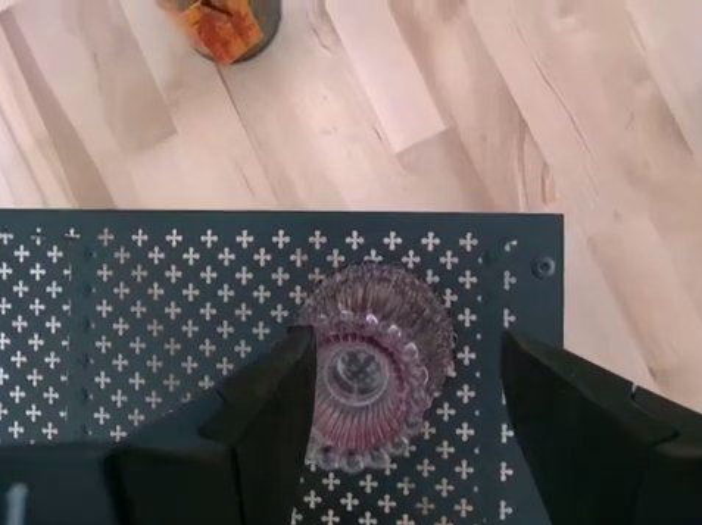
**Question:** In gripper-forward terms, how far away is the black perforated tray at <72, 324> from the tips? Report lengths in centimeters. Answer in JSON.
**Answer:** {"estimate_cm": 9.4}

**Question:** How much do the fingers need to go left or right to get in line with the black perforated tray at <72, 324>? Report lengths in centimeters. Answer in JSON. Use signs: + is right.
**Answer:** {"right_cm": -14.3}

